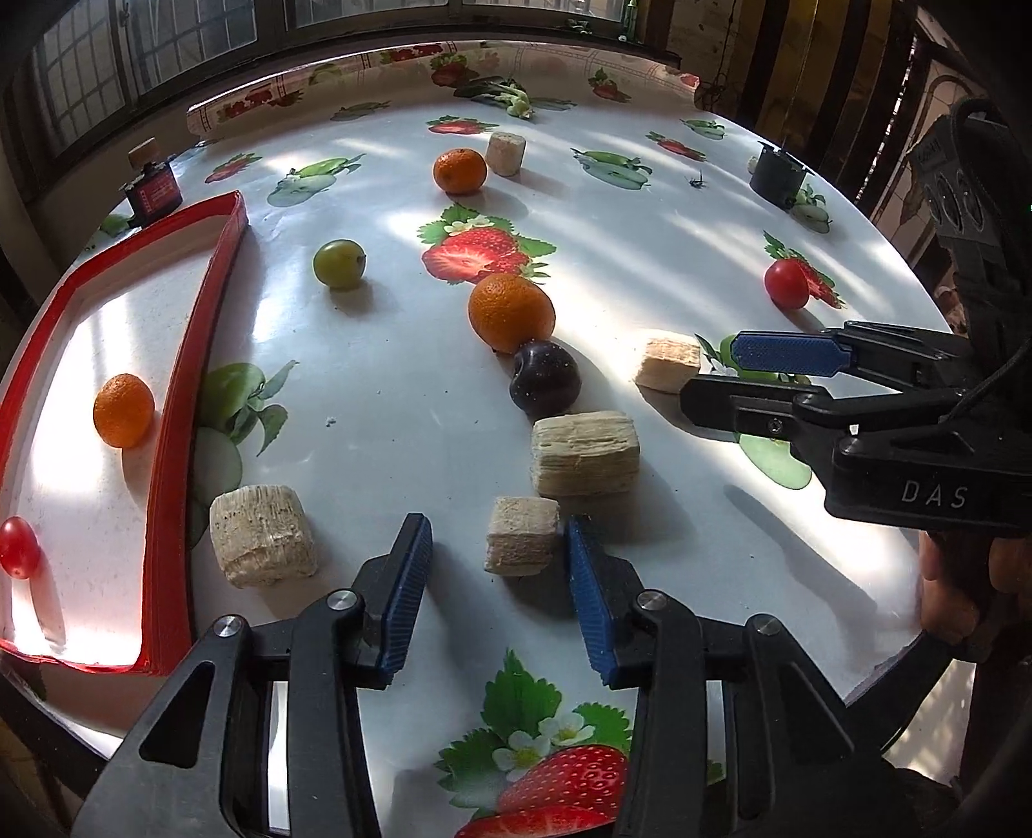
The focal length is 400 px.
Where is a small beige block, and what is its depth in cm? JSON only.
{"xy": [522, 541], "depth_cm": 10.7}
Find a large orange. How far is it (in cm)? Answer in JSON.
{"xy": [509, 312], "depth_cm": 14.6}
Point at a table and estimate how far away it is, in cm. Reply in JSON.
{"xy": [678, 213], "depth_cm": 25.7}
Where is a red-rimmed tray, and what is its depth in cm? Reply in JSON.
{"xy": [189, 363], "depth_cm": 13.5}
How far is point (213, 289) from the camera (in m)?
0.16
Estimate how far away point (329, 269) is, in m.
0.17
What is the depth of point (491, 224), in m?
0.22
